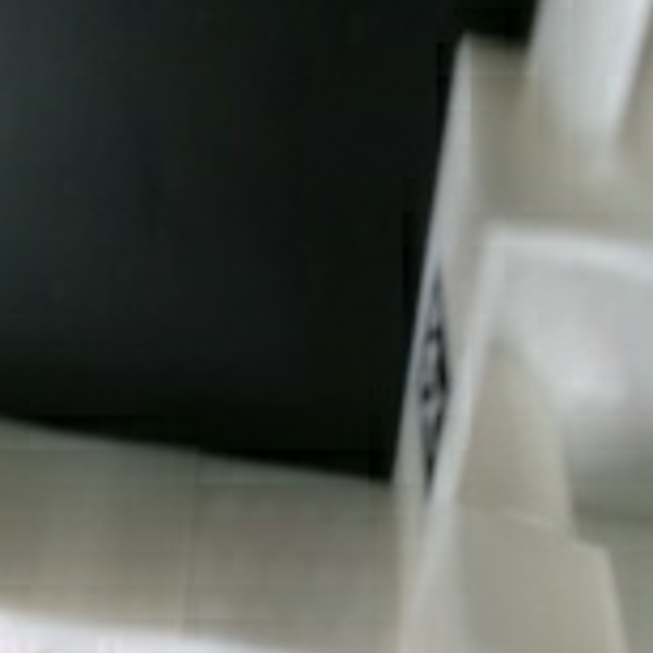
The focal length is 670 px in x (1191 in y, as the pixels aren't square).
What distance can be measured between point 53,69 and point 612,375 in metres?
0.122

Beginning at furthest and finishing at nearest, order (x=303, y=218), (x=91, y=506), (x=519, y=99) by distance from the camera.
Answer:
(x=91, y=506)
(x=303, y=218)
(x=519, y=99)

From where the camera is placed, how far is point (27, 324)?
0.494ft

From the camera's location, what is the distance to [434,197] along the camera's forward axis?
0.447 feet

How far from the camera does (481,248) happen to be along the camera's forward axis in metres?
0.106

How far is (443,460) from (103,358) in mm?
80

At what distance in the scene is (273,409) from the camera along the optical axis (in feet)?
0.523

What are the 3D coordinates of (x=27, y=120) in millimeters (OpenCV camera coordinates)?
(-59, -23, 131)

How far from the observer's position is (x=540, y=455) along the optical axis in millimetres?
141

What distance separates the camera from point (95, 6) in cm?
12.2

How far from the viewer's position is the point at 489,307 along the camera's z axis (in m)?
0.109

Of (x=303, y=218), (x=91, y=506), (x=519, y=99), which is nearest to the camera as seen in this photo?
(x=519, y=99)

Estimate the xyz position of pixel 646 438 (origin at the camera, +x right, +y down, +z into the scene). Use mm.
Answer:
(74, 15, 158)

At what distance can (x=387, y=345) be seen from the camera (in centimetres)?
15.1

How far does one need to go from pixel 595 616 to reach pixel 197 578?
86 mm

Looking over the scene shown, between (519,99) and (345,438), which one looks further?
(345,438)

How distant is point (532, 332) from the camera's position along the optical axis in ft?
0.481

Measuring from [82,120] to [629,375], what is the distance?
12.0 cm

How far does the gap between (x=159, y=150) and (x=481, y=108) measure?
0.062 metres

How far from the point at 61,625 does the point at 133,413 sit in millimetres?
32

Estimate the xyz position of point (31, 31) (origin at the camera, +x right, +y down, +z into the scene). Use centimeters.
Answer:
(-5.4, -3.1, 12.4)

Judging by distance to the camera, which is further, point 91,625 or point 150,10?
point 91,625
